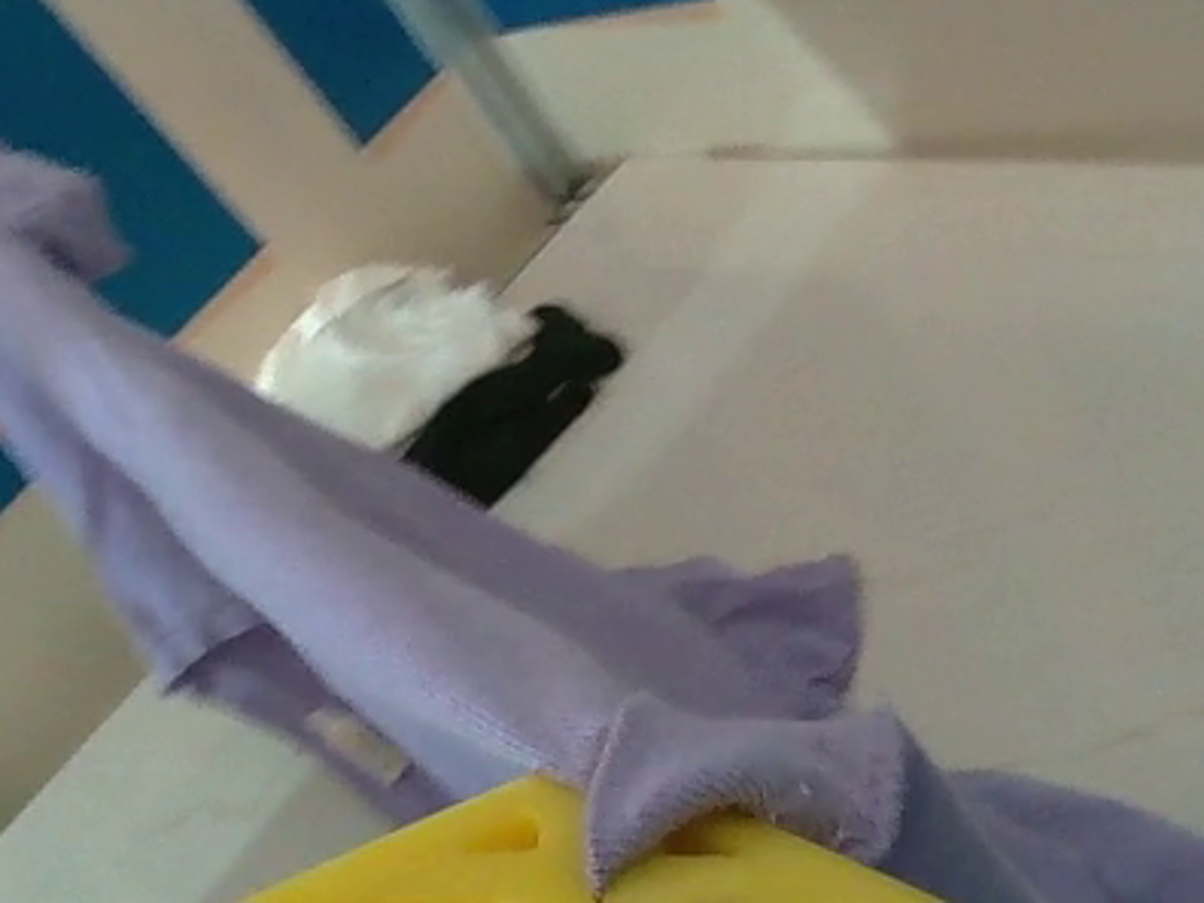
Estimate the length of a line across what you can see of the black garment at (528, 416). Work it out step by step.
Physical size ≈ 5.8 cm
Edge pixels: (485, 376), (554, 440)
Size in pixels = √((554 − 485)² + (440 − 376)²) = 94 px
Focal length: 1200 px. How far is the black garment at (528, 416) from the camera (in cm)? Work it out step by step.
Distance from the camera = focal length × physical size ÷ size in pixels = 1200 × 5.8 ÷ 94 = 74.0 cm
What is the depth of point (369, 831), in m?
0.592
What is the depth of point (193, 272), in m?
0.867
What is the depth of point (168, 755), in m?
0.731
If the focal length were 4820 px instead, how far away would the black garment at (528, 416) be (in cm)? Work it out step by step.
Distance from the camera = focal length × physical size ÷ size in pixels = 4820 × 5.8 ÷ 94 = 297.4 cm
